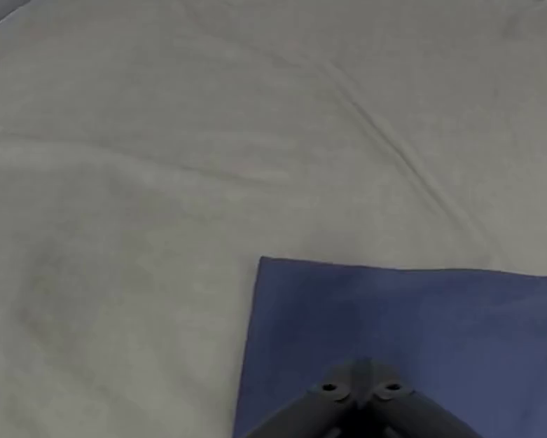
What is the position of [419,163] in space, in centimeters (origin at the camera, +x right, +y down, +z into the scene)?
(12.7, -4.8, 32.9)

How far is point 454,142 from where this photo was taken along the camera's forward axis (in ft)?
1.14

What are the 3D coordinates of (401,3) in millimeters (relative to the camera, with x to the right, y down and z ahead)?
(218, -387, 619)

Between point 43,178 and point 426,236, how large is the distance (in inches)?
13.26

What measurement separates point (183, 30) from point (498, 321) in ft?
1.73

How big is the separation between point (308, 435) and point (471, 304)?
0.20 m

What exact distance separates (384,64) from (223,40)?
213 mm

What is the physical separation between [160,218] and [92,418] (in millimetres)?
153

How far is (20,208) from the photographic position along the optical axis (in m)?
0.32

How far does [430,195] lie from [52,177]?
0.34 m

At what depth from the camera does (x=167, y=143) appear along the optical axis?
0.36m

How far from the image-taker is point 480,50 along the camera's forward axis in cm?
48.6

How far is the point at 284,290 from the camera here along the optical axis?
258 millimetres

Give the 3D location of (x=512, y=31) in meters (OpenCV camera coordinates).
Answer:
(0.401, -0.325, 0.547)

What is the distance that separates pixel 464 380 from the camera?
0.679 ft

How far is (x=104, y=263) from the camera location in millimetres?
279

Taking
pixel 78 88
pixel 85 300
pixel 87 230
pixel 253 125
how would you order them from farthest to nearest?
pixel 78 88, pixel 253 125, pixel 87 230, pixel 85 300

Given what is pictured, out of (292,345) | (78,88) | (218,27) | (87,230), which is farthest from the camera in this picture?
(218,27)

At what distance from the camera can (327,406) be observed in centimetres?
8.5

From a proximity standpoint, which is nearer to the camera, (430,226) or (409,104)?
(430,226)

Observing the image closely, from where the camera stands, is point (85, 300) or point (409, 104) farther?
point (409, 104)

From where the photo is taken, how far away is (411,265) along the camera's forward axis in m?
0.26
